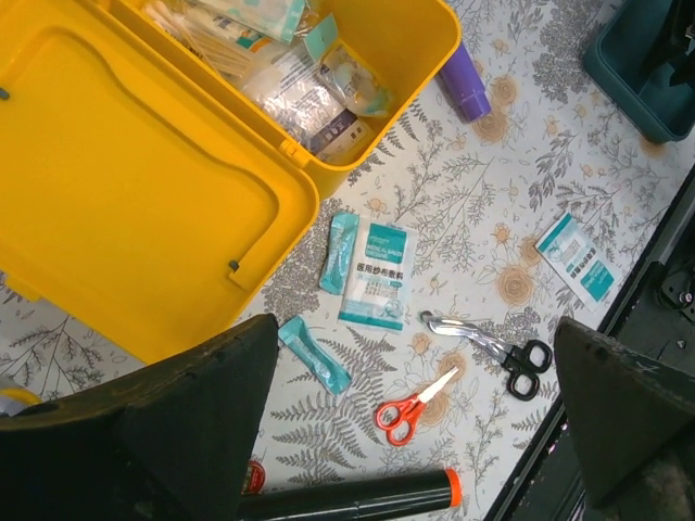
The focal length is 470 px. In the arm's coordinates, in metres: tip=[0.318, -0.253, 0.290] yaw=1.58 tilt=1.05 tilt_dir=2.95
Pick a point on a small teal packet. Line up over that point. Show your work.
Small teal packet: at (333, 377)
Where the gripper would land: (310, 329)
Offset right in the picture ≈ 0.022 m
Offset up in the picture ≈ -0.042 m
Picture right, in the arm's axes = (cos(yaw), sin(yaw)) = (cos(1.58), sin(1.58)) = (-0.009, 1.000)
Picture up, in the arm's axes = (-sin(yaw), cos(yaw)) = (-1.000, -0.009)
Move = offset right × picture right + offset up × picture up = 0.022 × (-0.009, 1.000) + (-0.042) × (-1.000, -0.009) = (0.042, 0.022) m
Target = tip + move = (0.318, -0.253) + (0.042, 0.022) = (0.360, -0.231) m
Distance to move = √(0.042² + 0.022²) = 0.047 m
Already lined up (within 0.02 m)? 0.047 ≥ 0.02, so no
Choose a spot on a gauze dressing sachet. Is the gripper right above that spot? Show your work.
Gauze dressing sachet: at (376, 297)
Where the gripper would land: (310, 329)
Offset right in the picture ≈ 0.058 m
Offset up in the picture ≈ 0.027 m
Picture right, in the arm's axes = (cos(yaw), sin(yaw)) = (cos(1.58), sin(1.58)) = (-0.009, 1.000)
Picture up, in the arm's axes = (-sin(yaw), cos(yaw)) = (-1.000, -0.009)
Move = offset right × picture right + offset up × picture up = 0.058 × (-0.009, 1.000) + 0.027 × (-1.000, -0.009) = (-0.028, 0.058) m
Target = tip + move = (0.318, -0.253) + (-0.028, 0.058) = (0.290, -0.195) m
Distance to move = √((-0.028)² + 0.058²) = 0.064 m
Lined up (within 0.02 m)? 0.064 ≥ 0.02, so no
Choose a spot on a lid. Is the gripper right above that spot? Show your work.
Lid: at (136, 208)
Where the gripper would land: (310, 329)
Offset right in the picture ≈ -0.124 m
Offset up in the picture ≈ 0.076 m
Picture right, in the arm's axes = (cos(yaw), sin(yaw)) = (cos(1.58), sin(1.58)) = (-0.009, 1.000)
Picture up, in the arm's axes = (-sin(yaw), cos(yaw)) = (-1.000, -0.009)
Move = offset right × picture right + offset up × picture up = -0.124 × (-0.009, 1.000) + 0.076 × (-1.000, -0.009) = (-0.075, -0.125) m
Target = tip + move = (0.318, -0.253) + (-0.075, -0.125) = (0.243, -0.378) m
Distance to move = √((-0.075)² + (-0.125)²) = 0.146 m
Lined up (within 0.02 m)? 0.146 ≥ 0.02, so no
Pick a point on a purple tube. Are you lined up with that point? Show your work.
Purple tube: at (458, 75)
Where the gripper would land: (310, 329)
Offset right in the picture ≈ 0.128 m
Offset up in the picture ≈ 0.242 m
Picture right, in the arm's axes = (cos(yaw), sin(yaw)) = (cos(1.58), sin(1.58)) = (-0.009, 1.000)
Picture up, in the arm's axes = (-sin(yaw), cos(yaw)) = (-1.000, -0.009)
Move = offset right × picture right + offset up × picture up = 0.128 × (-0.009, 1.000) + 0.242 × (-1.000, -0.009) = (-0.243, 0.126) m
Target = tip + move = (0.318, -0.253) + (-0.243, 0.126) = (0.075, -0.127) m
Distance to move = √((-0.243)² + 0.126²) = 0.274 m
Lined up (within 0.02 m)? 0.274 ≥ 0.02, so no
